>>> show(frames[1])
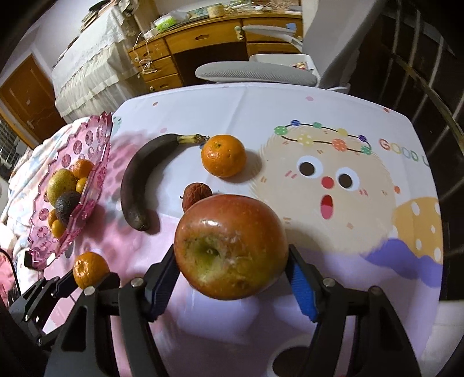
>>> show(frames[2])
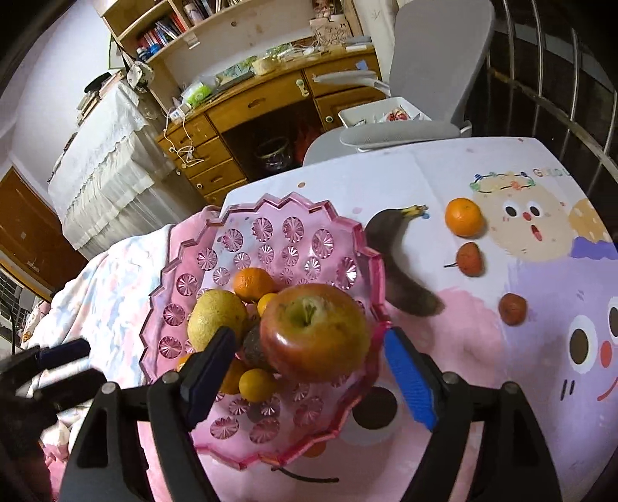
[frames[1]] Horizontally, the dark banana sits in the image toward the left.
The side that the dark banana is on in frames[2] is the right.
